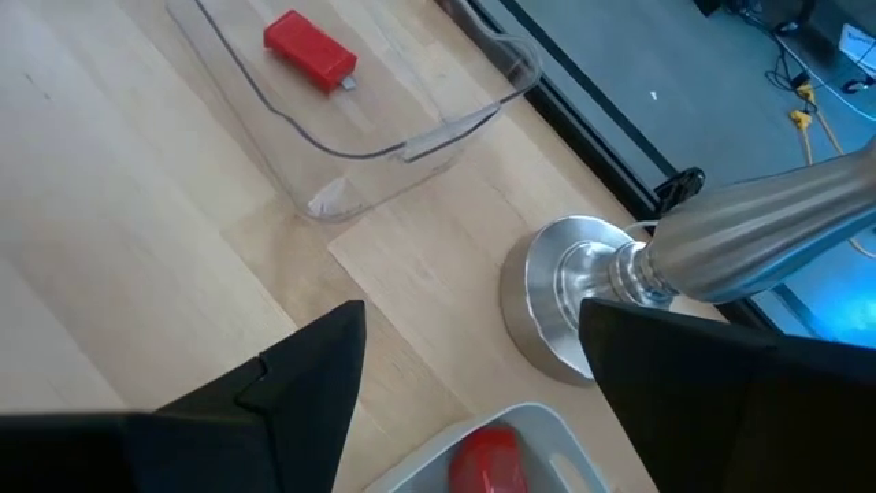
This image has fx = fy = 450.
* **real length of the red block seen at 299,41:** 0.065m
